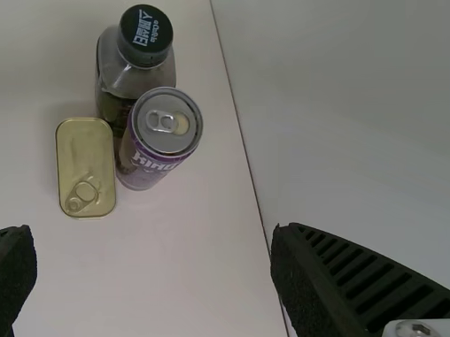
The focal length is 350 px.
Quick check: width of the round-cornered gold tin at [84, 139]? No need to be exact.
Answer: A grasp on the round-cornered gold tin at [84, 139] requires a jaw opening of about 5cm.
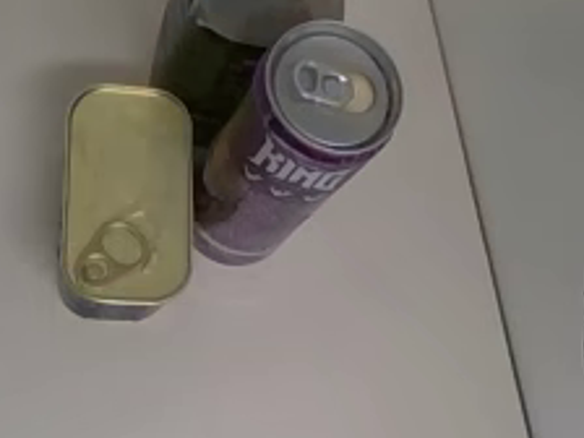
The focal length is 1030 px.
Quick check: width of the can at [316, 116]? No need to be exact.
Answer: A grasp on the can at [316, 116] requires a jaw opening of about 5cm.
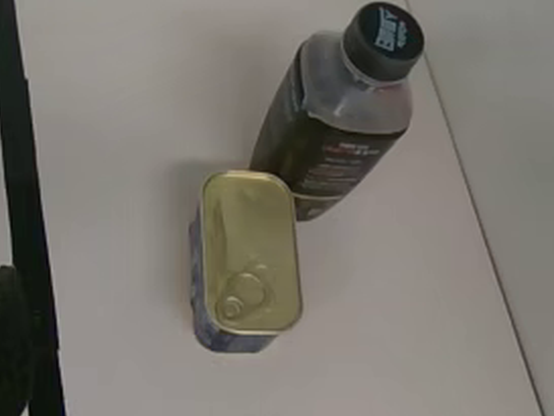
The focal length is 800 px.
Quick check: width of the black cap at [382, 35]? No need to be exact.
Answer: A grasp on the black cap at [382, 35] requires a jaw opening of about 4cm.
